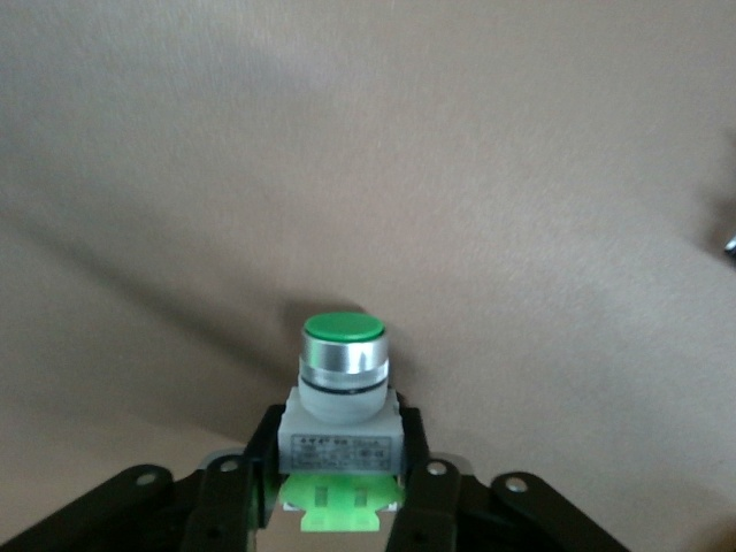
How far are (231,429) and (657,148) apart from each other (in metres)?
0.17

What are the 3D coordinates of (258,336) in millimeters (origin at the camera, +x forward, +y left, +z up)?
(148, 38, -18)

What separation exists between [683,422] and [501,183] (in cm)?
11.6

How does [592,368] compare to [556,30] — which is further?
[592,368]

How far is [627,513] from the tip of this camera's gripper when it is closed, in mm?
115

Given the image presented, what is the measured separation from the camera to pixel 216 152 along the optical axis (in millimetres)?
134

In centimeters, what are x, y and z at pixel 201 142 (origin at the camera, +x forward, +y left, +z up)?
(13.3, 5.1, 4.2)

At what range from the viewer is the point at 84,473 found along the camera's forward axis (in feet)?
0.51

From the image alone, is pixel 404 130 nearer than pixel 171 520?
No

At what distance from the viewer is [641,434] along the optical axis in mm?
166

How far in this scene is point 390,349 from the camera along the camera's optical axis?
0.15 meters

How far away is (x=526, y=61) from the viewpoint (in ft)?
0.44

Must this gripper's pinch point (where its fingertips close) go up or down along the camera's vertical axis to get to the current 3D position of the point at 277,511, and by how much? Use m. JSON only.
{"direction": "down", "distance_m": 0.022}

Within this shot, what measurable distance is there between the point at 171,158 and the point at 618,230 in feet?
0.47

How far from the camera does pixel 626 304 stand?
0.15 m

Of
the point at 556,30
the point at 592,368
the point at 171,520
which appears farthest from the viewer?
the point at 592,368

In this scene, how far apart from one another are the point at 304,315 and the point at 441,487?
2.66 inches

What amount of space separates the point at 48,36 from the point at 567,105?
153 mm

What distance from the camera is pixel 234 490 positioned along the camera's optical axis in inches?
4.08

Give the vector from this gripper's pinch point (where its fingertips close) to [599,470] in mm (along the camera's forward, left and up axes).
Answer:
(4, -97, -10)

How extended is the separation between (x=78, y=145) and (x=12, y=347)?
70mm

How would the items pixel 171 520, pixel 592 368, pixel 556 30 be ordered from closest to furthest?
pixel 171 520 → pixel 556 30 → pixel 592 368

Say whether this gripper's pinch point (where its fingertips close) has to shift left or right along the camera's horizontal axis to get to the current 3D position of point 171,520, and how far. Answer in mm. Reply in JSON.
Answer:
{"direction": "left", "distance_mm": 37}

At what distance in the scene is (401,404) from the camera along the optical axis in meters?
0.16

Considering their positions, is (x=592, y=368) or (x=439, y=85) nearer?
(x=439, y=85)

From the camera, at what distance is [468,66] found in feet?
0.44

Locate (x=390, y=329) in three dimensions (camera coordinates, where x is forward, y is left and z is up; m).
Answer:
(0.150, -0.006, -0.016)
